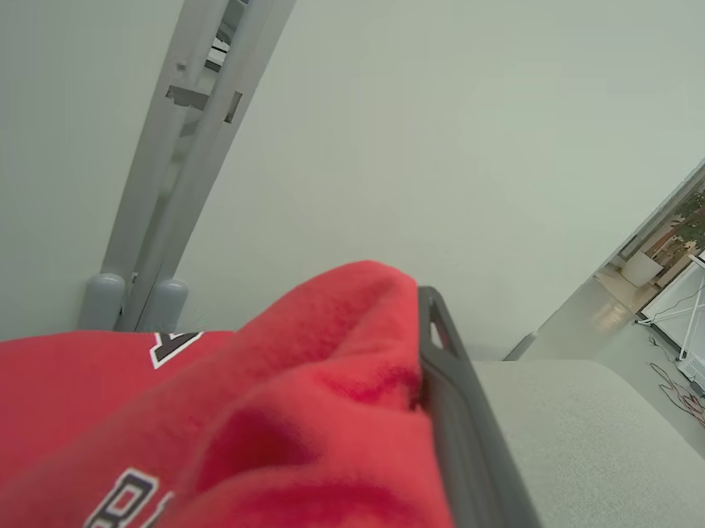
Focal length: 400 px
| the surface at column 555, row 273 observed depth (cm) | 91.8 |
| the surface at column 135, row 369 vs the surface at column 499, row 99 farther | surface at column 499, row 99 |
| the surface at column 161, row 290 distance from viewpoint (cm) | 54.2 |
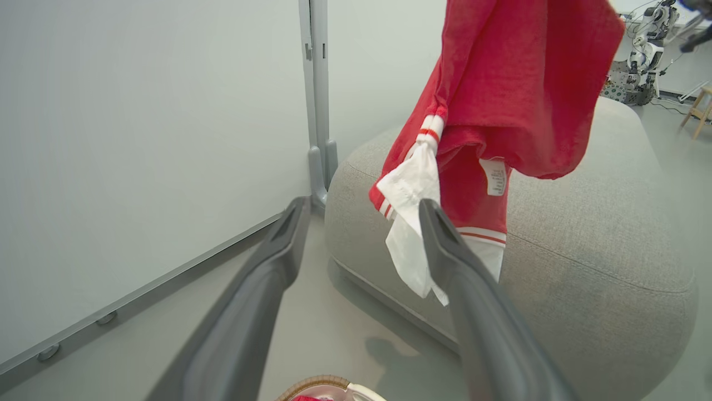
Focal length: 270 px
| the surface at column 483, row 147 observed depth (cm) | 19.9 |
| the surface at column 571, row 276 vs the surface at column 615, row 196 farther | surface at column 615, row 196 |
| the surface at column 104, row 62 distance from viewpoint (cm) | 38.4 |
